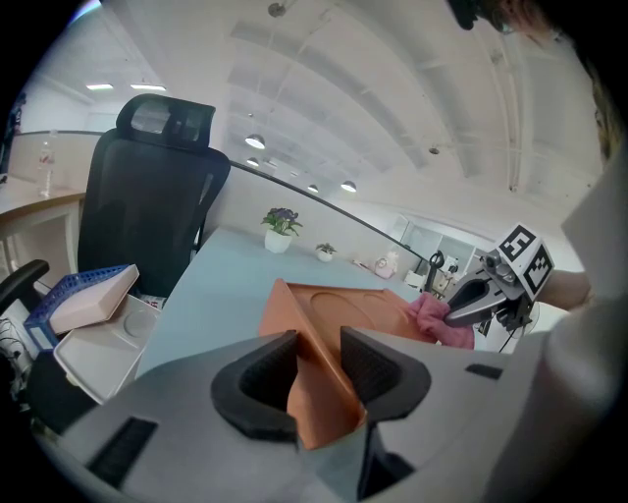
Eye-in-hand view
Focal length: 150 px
Question: Range to the spot at [450, 244]? In centimetres, please.
Answer: 390.7 centimeters

Question: Estimate how far from the lens the spot at [272, 150] is. In centimetres, please.
Answer: 462.1 centimeters

Question: depth from camera for the spot at [328, 219]
In centimetres, please.
Answer: 72.2 centimeters

